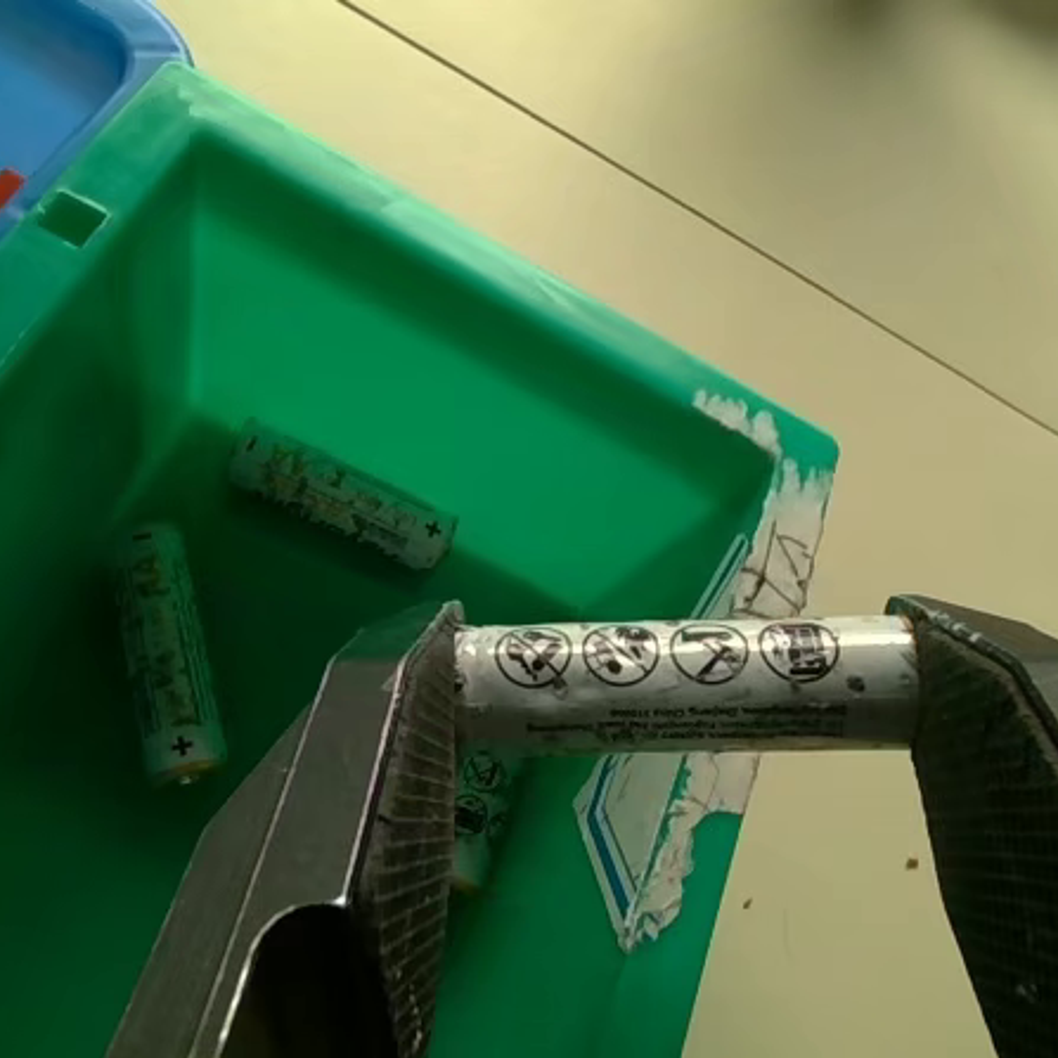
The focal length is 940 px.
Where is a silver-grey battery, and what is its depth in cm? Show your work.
Pixel: (685, 680)
Endpoints: (461, 691), (917, 681)
Size in pixels = sqrt((917 - 461)**2 + (691 - 681)**2) = 456 px
Real size ~ 4.6 cm
Depth = focal length * real size / size in pixels = 940 * 4.6 / 456 = 9.5 cm
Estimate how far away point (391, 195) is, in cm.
14.8
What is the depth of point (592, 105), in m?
0.276
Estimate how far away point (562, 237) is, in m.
0.254
